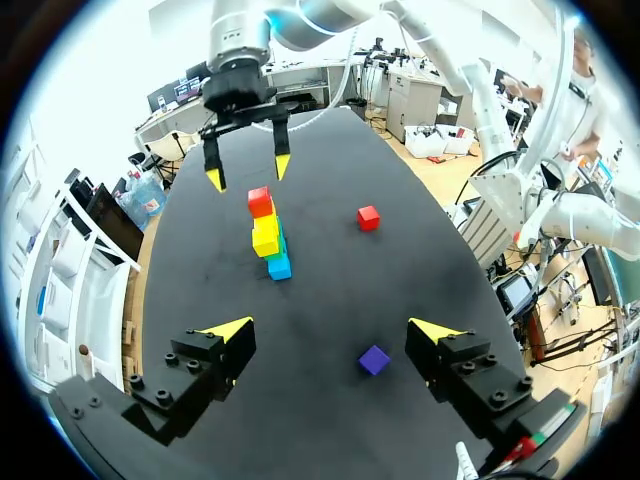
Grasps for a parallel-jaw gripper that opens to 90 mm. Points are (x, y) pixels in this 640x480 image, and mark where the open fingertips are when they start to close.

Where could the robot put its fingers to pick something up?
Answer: [[247, 221], [281, 213]]

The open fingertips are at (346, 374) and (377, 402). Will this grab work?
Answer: No

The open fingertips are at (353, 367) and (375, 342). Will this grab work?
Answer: Yes

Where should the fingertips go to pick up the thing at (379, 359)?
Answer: [[357, 373], [385, 348]]

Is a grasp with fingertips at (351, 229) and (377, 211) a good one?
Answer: Yes

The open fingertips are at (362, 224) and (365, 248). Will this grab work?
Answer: No

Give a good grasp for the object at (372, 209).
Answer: [[353, 227], [381, 217]]

